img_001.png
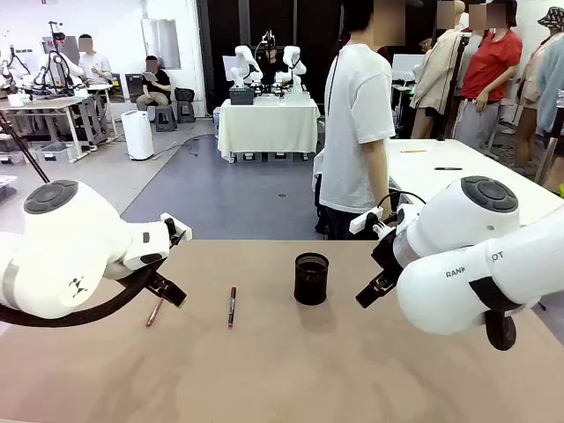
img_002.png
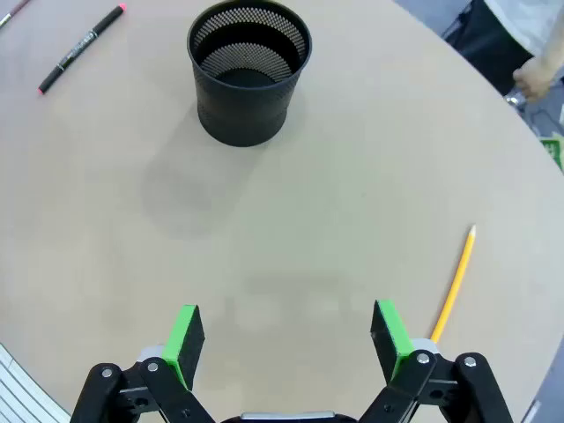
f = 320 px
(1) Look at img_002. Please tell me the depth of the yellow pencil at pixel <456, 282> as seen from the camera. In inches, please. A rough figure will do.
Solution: 11 inches
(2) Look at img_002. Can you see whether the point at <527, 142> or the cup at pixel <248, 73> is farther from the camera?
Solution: The point at <527, 142>
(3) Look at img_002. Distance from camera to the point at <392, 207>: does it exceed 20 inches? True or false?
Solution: False
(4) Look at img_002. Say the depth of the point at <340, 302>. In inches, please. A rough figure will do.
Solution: 11 inches
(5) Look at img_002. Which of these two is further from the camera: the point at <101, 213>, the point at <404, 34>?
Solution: The point at <404, 34>
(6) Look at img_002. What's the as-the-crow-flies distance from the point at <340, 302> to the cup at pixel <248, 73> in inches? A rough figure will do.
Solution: 9 inches
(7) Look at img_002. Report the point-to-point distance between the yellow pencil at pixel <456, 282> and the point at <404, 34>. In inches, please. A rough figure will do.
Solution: 12 inches
